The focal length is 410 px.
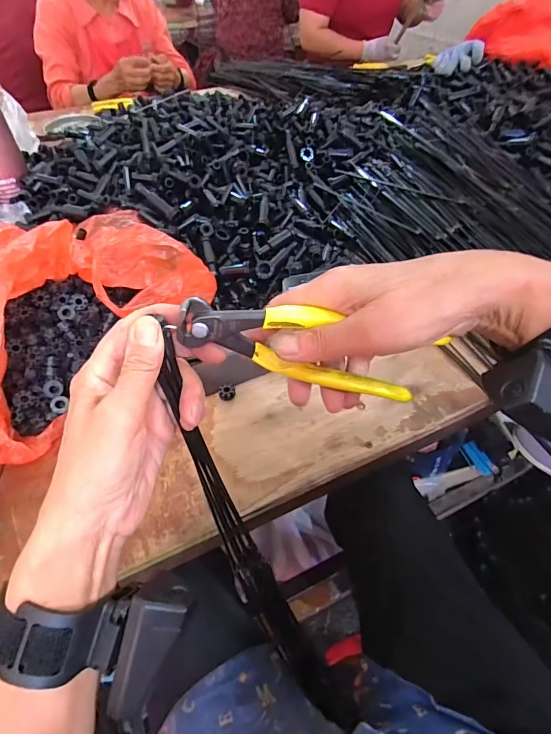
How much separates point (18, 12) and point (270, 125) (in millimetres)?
1310

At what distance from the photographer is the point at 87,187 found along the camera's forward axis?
0.594 metres

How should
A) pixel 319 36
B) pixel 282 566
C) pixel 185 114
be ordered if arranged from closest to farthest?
1. pixel 185 114
2. pixel 282 566
3. pixel 319 36

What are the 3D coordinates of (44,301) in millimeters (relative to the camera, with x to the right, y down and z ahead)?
(-276, -78, 487)

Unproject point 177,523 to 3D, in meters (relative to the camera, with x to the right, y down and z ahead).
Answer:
(-0.092, 0.147, 0.381)

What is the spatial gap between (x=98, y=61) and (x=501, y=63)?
120.3cm

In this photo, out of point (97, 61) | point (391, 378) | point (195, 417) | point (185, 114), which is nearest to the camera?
point (195, 417)

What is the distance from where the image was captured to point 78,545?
0.212 meters

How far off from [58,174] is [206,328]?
51.1cm

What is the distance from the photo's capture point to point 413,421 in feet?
1.501

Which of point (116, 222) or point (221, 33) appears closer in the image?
point (116, 222)

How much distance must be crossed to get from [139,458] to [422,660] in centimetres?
41.4

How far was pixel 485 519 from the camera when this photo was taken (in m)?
1.003

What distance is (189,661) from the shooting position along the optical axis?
0.441 metres

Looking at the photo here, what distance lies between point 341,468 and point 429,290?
0.836ft

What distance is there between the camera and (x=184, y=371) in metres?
0.269

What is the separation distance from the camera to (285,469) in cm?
41.7

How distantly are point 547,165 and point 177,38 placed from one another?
92.79 inches

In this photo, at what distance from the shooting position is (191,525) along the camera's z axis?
0.380 metres

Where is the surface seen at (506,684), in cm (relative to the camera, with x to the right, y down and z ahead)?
(22.2, 30.5, 39.2)

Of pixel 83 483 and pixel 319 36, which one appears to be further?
pixel 319 36

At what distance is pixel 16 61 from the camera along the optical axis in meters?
1.463

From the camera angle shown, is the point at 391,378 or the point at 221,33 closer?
the point at 391,378
